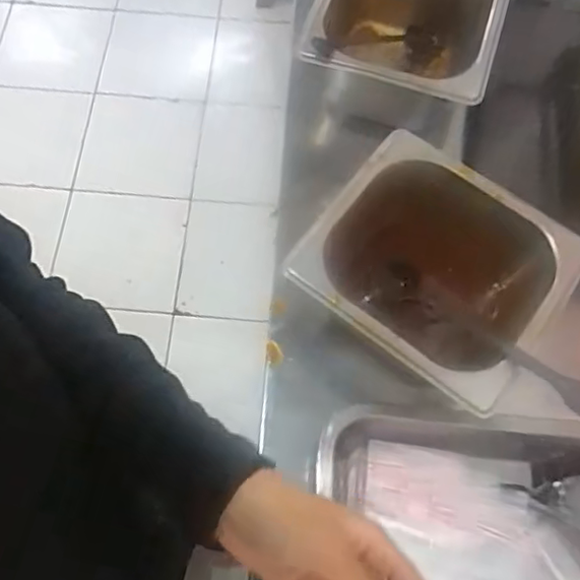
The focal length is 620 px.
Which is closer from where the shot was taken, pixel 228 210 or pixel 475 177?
pixel 475 177

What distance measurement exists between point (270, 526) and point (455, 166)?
0.32m

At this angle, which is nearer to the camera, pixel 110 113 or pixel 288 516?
pixel 288 516

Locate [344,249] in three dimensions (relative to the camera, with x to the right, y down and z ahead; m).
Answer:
(0.049, -0.039, 0.571)

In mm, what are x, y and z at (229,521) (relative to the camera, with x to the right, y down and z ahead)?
(-32, 116, 320)

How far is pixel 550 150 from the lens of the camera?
742mm

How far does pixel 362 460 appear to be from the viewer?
505 mm

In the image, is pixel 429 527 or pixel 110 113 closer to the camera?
pixel 429 527

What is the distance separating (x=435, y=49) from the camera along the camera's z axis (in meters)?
0.64

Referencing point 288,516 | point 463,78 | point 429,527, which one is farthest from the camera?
point 463,78

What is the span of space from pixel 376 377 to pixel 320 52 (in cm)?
28.8

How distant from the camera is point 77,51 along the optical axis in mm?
1664

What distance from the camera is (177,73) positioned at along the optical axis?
1.69 m

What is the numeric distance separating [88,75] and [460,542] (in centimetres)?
156.4

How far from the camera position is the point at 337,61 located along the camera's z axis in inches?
21.08

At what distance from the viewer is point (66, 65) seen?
1.66m

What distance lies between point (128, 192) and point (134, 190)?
0.03m

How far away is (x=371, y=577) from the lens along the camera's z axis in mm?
304

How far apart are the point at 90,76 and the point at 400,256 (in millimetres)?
1391

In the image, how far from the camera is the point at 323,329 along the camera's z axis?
0.54 metres

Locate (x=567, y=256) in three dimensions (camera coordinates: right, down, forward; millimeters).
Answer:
(207, -27, 474)

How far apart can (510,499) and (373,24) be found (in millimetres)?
482

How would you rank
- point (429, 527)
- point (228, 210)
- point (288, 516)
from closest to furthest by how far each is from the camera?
point (288, 516), point (429, 527), point (228, 210)
